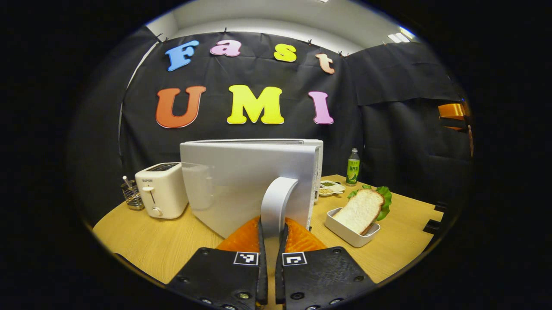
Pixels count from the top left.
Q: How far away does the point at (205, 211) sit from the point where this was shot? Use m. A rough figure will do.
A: 0.24 metres
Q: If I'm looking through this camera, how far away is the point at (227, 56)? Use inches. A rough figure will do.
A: 27 inches
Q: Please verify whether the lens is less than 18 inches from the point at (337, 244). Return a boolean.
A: true
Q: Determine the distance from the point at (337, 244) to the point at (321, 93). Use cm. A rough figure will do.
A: 105 centimetres
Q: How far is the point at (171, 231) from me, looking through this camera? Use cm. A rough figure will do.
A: 23 centimetres
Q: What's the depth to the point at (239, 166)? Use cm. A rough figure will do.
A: 16 centimetres
